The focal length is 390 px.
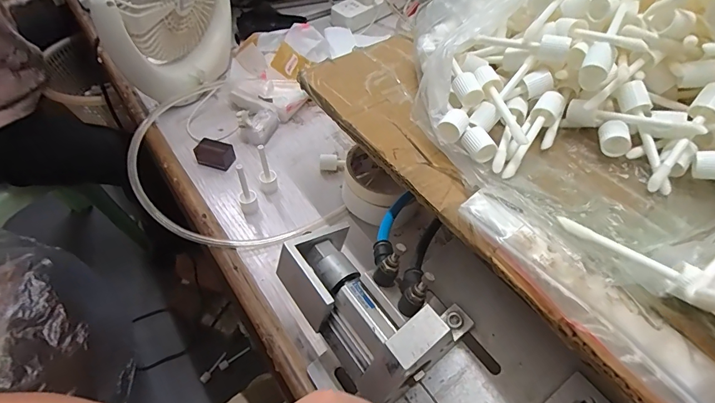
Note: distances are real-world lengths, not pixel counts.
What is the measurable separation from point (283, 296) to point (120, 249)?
3.330 feet

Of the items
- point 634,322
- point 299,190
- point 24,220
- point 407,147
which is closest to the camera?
point 634,322

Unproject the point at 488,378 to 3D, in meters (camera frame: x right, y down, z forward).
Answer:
(0.092, 0.124, 0.277)

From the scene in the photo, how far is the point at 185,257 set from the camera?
106.0 centimetres

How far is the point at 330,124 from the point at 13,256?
56.6 centimetres

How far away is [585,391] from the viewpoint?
9.98 inches

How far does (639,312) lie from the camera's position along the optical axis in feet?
0.635

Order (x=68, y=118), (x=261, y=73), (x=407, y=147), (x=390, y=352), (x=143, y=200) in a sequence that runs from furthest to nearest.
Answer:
(x=68, y=118)
(x=261, y=73)
(x=143, y=200)
(x=407, y=147)
(x=390, y=352)

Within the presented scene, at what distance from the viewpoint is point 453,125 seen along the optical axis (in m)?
0.277

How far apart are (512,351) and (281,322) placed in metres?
0.189

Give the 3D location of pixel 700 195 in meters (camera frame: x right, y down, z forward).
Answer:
(0.229, -0.004, 0.257)

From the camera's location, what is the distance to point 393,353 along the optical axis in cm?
23.6

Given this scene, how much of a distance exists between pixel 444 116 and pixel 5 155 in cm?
89.8

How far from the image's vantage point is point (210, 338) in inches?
40.85

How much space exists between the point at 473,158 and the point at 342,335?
0.154m

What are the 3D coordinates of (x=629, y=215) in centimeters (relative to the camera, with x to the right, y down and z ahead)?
(17.4, 0.9, 24.8)

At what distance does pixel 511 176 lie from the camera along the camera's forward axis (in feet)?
0.885

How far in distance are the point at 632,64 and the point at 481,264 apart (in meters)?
0.186

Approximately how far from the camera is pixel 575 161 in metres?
0.281

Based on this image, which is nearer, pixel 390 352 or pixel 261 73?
pixel 390 352

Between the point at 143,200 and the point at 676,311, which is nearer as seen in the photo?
the point at 676,311

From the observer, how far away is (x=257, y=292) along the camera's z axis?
0.364 m

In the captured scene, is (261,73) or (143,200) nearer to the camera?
(143,200)
